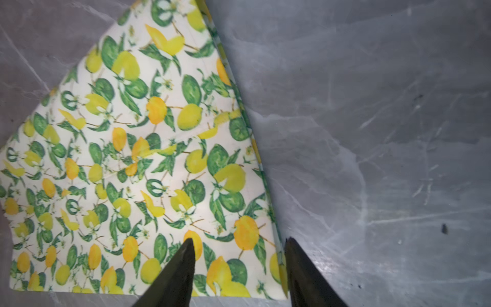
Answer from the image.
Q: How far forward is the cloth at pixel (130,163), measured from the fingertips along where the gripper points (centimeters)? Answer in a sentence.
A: In the pointing direction, the distance still to close between the jaws and the cloth at pixel (130,163) is 8.4 cm.
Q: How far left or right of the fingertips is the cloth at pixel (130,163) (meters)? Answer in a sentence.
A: The off-center distance of the cloth at pixel (130,163) from the gripper centerline is 0.110 m left.
